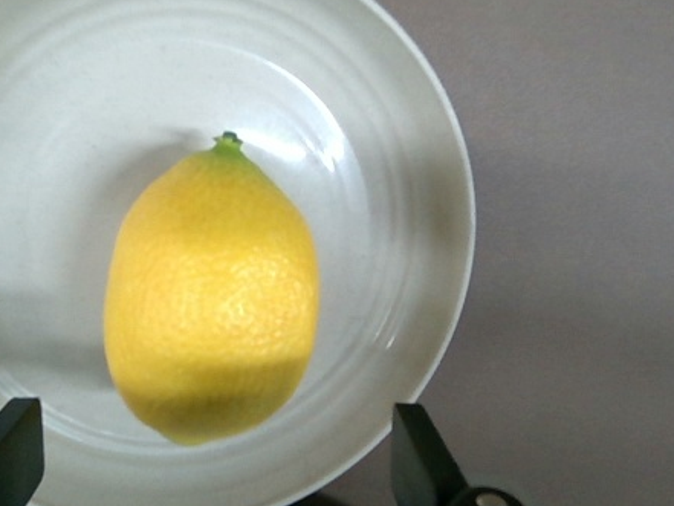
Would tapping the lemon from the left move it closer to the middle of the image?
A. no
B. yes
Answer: B.
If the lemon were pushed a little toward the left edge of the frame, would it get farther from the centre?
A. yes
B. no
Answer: A.
